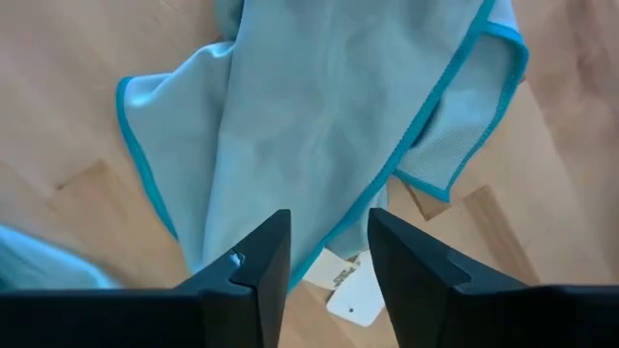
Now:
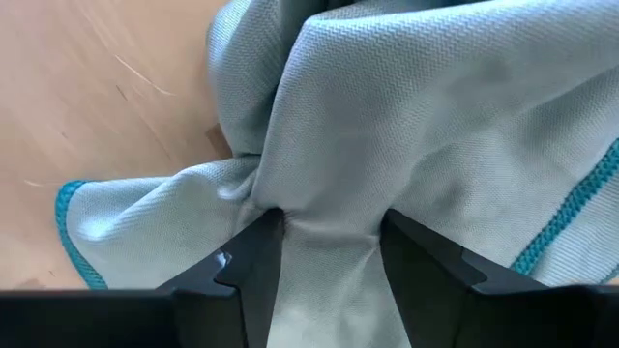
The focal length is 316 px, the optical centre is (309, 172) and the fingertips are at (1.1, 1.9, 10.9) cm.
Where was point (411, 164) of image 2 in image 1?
[340, 43]
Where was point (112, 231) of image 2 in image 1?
[152, 97]
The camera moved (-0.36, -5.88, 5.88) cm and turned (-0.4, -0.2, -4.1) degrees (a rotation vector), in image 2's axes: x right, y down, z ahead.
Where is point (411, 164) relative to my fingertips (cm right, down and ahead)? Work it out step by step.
In image 1: (340, 43)
Lens distortion: small
Corrected for the turn = (340, 43) rotated by (0.4, 0.2, 4.1) degrees = (350, 43)
Shift in y = 43 - 164 = -121 px
Pixels from centre = 43 - 172 = -129 px
Depth = (focal length · move down - pixels from centre · move ahead) / shift = (316 · (-5.88) - (-129) · 5.88) / (-121) = (-1858.08 - (-758.52)) / (-121) = -1099.56 / (-121) = 9.1 cm
Right of the camera = (x - centre x) · depth / focal length = (411 - 309) · 9.1 / 316 = 2.9 cm
Down from the camera = (y - centre y) · depth / focal length = (164 - 172) · 9.1 / 316 = -0.2 cm
Offset = (right, down, depth) - fingertips = (2.9, -0.2, 9.1) - (1.1, 1.9, 10.9) = (1.8, -2.1, -1.8) cm
Between the fingers? no
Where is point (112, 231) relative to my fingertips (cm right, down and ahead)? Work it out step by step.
In image 1: (152, 97)
Lens distortion: small
Corrected for the turn = (152, 97) rotated by (0.4, 0.2, 4.1) degrees = (159, 84)
Shift in y = 84 - 231 = -147 px
Pixels from centre = 84 - 172 = -88 px
Depth = (focal length · move down - pixels from centre · move ahead) / shift = (316 · (-5.88) - (-88) · 5.88) / (-147) = (-1858.08 - (-517.44)) / (-147) = -1340.64 / (-147) = 9.1 cm
Right of the camera = (x - centre x) · depth / focal length = (112 - 309) · 9.1 / 316 = -5.7 cm
Down from the camera = (y - centre y) · depth / focal length = (231 - 172) · 9.1 / 316 = 1.7 cm
Offset = (right, down, depth) - fingertips = (-5.7, 1.7, 9.1) - (1.1, 1.9, 10.9) = (-6.8, -0.2, -1.8) cm
Between the fingers? no
